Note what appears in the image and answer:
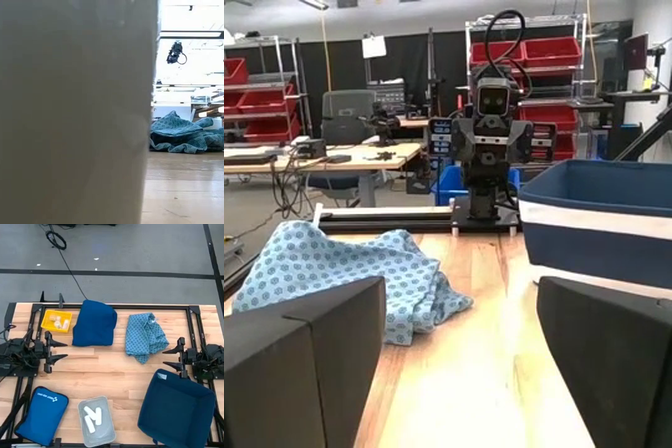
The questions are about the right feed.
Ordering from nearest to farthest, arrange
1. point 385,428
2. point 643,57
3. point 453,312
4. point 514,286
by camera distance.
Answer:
point 385,428, point 453,312, point 514,286, point 643,57

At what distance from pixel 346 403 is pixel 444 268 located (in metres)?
0.55

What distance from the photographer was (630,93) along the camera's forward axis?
355.2cm

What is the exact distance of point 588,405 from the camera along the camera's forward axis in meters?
0.09

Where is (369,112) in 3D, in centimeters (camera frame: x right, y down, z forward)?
(-57.2, -80.0, 287.5)

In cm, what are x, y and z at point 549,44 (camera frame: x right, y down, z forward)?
(90.7, -161.8, 366.9)

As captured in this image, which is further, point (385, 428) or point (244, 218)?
point (244, 218)

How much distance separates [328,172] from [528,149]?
1.54m

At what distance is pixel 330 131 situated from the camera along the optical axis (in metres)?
2.83

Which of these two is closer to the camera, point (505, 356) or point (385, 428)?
point (385, 428)

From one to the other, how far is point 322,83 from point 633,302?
16.901 ft

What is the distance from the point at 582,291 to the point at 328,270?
1.476ft

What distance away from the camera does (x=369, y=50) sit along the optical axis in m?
4.46

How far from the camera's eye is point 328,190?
2.30 m

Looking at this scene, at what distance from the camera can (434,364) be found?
40.4cm

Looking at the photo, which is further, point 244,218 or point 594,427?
point 244,218

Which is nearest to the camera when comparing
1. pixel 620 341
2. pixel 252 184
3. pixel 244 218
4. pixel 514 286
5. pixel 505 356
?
pixel 620 341

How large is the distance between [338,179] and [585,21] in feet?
10.65

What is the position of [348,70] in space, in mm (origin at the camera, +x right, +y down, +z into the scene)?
(-1169, -1784, 4628)

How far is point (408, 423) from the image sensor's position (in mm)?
330

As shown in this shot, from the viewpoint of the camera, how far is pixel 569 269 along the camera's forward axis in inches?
20.28

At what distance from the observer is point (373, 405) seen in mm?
351

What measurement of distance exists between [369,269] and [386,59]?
4.46 meters
